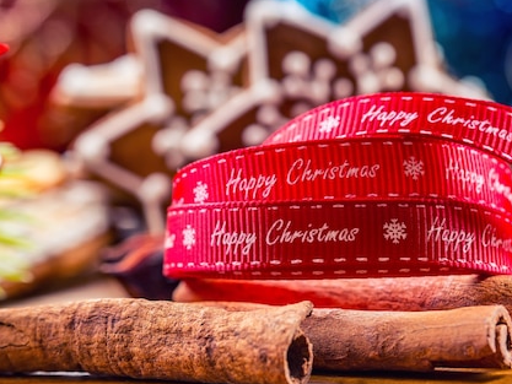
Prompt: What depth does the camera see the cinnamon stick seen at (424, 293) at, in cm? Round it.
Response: 29 centimetres

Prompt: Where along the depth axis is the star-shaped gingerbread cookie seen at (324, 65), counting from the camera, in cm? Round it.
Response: 42 centimetres

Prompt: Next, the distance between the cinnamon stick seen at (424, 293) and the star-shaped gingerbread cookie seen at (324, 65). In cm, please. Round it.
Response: 14 centimetres

